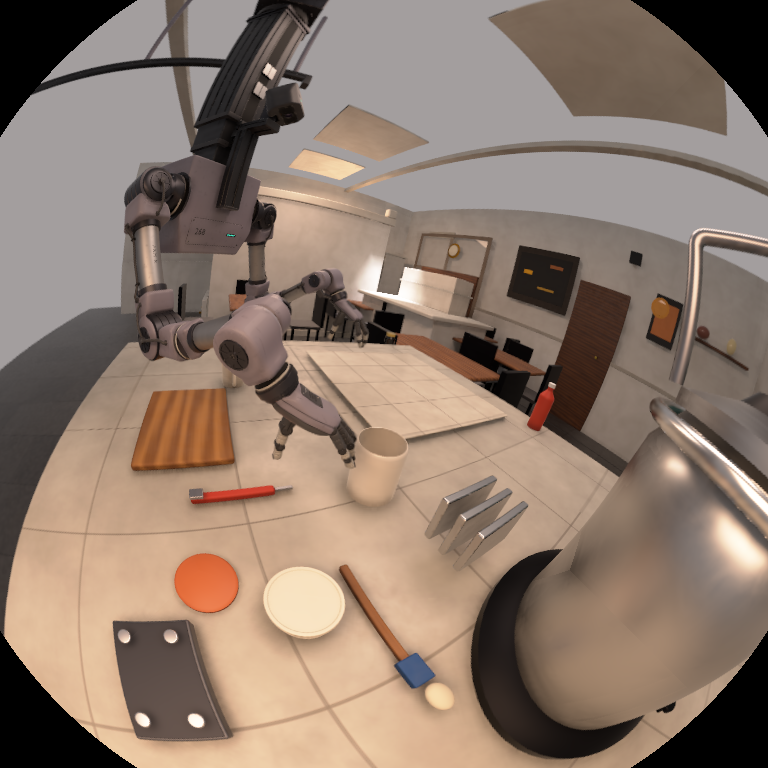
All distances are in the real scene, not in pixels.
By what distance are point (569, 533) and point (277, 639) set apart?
69.6cm

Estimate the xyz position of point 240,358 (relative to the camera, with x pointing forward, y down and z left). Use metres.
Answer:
(0.299, -0.031, 0.172)

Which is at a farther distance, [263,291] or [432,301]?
[432,301]

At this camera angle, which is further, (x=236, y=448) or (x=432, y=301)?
(x=432, y=301)

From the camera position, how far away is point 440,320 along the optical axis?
331.6 centimetres

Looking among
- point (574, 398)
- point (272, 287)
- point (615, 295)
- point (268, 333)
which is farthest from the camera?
point (272, 287)

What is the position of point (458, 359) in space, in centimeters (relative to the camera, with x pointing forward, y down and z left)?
(252.0, -23.1, -70.1)

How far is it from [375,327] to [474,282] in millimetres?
2609

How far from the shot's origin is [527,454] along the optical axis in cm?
87.7

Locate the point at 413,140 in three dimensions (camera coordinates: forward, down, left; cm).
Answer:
(262.0, -321.9, -39.0)

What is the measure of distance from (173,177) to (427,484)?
38.02 inches

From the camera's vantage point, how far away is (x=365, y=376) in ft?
3.817

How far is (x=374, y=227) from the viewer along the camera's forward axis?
455.8 cm

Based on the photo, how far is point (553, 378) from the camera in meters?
2.764

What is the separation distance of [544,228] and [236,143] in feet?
16.932

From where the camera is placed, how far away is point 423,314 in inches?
131.91

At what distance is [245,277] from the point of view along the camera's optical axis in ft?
12.520

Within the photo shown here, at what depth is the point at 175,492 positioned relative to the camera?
1.368 feet

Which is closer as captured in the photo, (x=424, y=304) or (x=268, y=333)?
(x=268, y=333)

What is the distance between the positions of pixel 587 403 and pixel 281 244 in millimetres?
5485

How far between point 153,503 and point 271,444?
338 millimetres

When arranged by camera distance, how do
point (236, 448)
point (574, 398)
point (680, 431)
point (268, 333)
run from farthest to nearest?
point (574, 398)
point (236, 448)
point (268, 333)
point (680, 431)

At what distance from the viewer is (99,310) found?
3914 mm
